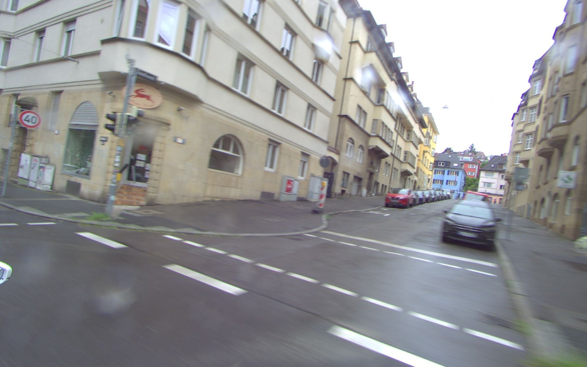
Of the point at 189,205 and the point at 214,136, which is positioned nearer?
the point at 189,205

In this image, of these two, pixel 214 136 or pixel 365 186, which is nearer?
pixel 214 136

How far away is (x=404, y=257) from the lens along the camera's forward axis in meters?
8.24

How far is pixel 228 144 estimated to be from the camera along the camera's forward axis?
1672 centimetres

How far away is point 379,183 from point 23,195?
33013mm

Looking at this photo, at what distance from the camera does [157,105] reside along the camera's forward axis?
10.9 meters

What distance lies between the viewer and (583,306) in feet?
18.0

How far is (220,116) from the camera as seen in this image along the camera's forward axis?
13684mm

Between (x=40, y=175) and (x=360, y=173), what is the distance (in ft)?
82.1

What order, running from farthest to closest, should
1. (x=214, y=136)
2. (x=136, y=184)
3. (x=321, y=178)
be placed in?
(x=321, y=178) > (x=214, y=136) > (x=136, y=184)

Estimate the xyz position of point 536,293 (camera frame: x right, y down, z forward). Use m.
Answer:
(4.74, 1.92, 5.91)

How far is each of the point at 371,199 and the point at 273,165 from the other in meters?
15.6

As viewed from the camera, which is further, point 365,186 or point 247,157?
point 365,186

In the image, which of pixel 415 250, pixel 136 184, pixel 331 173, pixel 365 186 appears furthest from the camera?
pixel 365 186

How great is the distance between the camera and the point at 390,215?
19.6 metres

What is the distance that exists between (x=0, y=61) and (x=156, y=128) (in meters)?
14.7

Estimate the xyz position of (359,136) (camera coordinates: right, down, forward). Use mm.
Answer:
(6195, -5065, 28958)

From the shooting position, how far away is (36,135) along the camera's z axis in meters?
14.4

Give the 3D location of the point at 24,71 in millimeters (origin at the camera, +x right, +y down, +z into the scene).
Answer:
(-14313, -6129, 15982)

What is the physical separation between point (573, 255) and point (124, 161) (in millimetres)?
17509

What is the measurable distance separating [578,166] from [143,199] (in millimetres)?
22389

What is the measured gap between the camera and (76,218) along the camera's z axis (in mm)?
7886

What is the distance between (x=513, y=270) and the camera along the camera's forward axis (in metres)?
7.52
